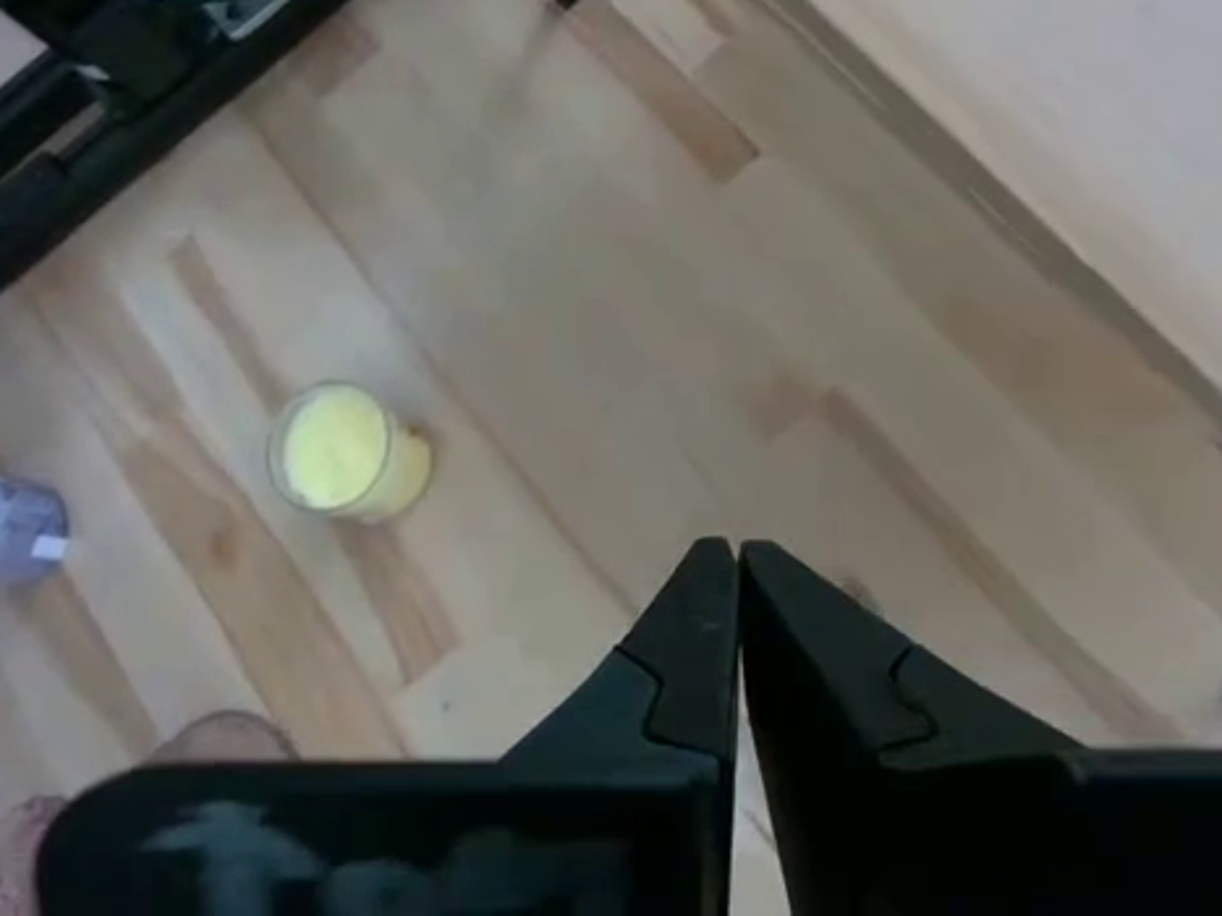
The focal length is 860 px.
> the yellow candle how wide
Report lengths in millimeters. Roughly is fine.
59mm
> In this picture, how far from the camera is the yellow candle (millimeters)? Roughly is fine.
322mm, roughly.
